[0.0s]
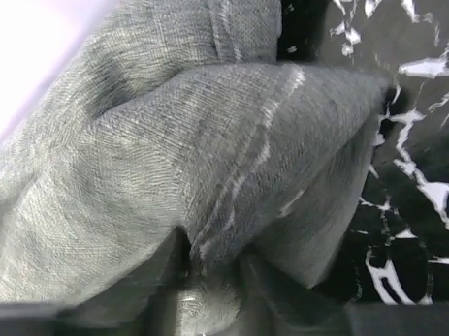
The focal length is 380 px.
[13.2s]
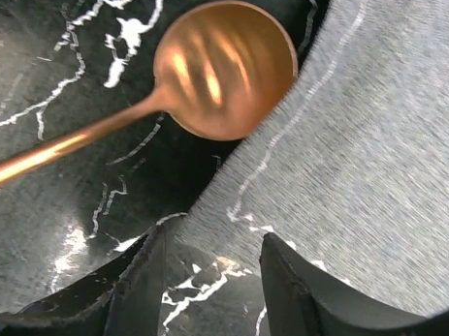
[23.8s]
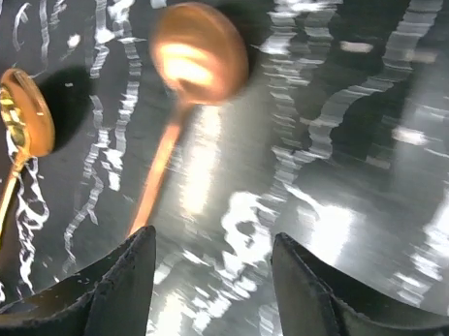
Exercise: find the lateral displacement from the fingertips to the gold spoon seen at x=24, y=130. 10.9 centimeters to the left.
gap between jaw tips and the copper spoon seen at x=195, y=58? 8.5 centimeters.
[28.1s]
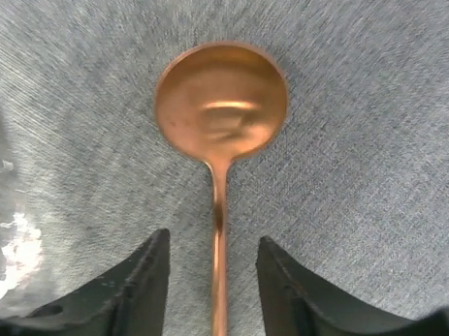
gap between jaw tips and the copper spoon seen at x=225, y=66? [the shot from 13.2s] 6.6 centimeters.
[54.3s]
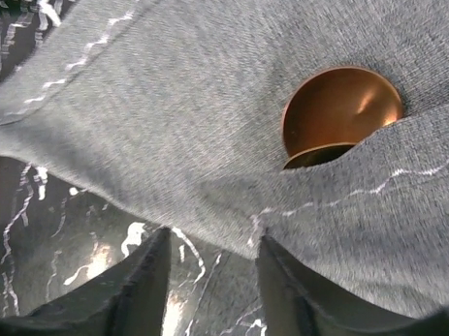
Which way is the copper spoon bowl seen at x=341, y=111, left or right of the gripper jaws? Right.
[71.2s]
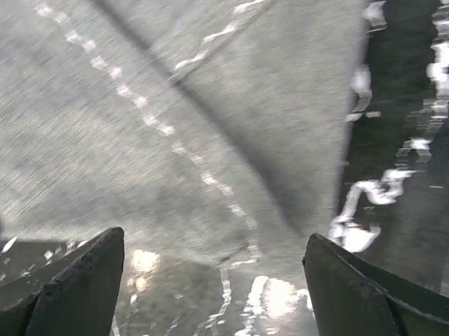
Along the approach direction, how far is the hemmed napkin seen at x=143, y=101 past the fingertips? 10.1 centimeters.
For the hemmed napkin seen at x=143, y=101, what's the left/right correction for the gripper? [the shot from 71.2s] 3.9 centimeters to the left.
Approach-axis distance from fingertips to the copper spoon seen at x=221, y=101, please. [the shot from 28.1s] 3.3 centimeters.
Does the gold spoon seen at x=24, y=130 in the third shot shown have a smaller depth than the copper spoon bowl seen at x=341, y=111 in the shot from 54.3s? No.
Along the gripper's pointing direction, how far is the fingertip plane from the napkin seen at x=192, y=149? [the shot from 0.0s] 1.2 centimeters.
